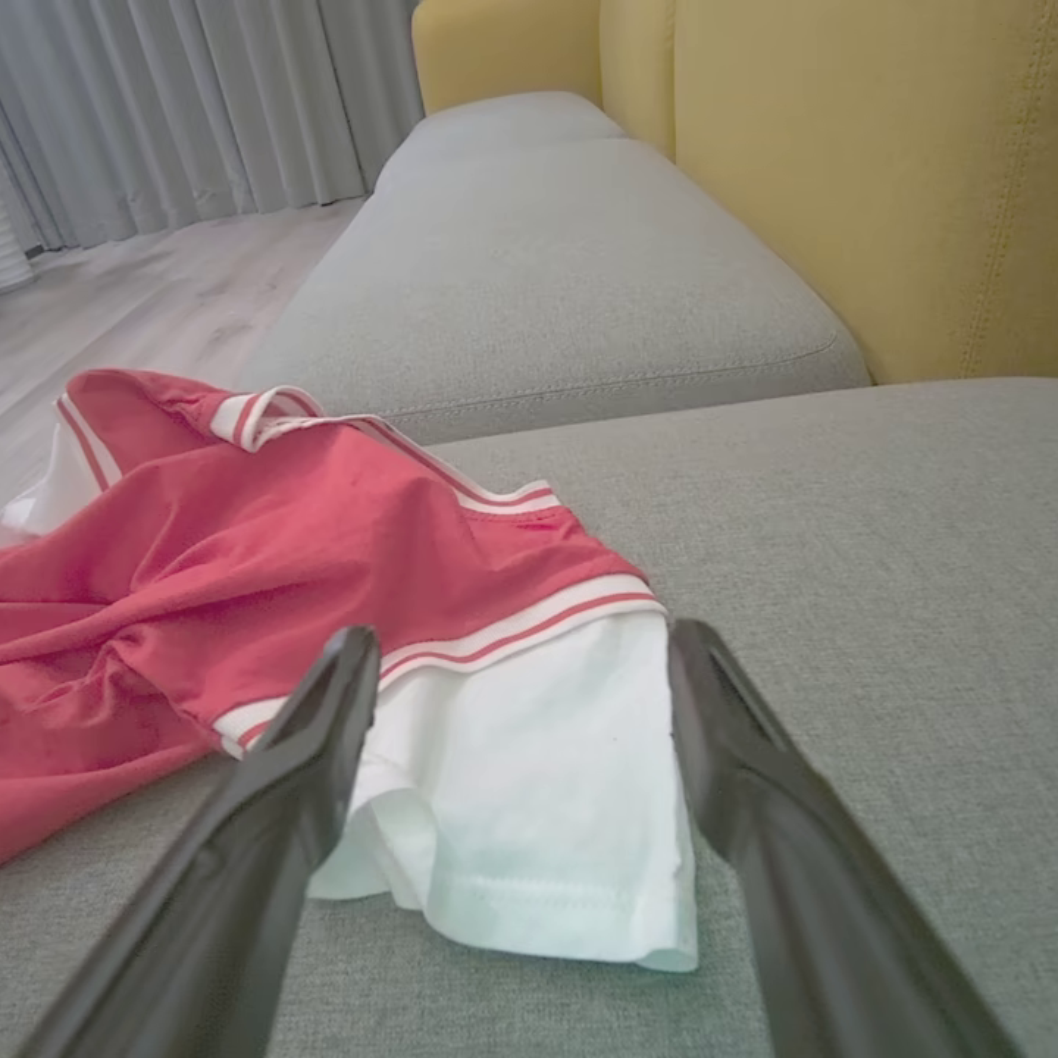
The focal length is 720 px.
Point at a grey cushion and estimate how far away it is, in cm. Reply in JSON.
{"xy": [541, 291], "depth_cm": 64.3}
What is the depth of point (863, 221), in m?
0.596
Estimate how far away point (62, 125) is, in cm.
315.5
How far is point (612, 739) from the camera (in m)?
0.219
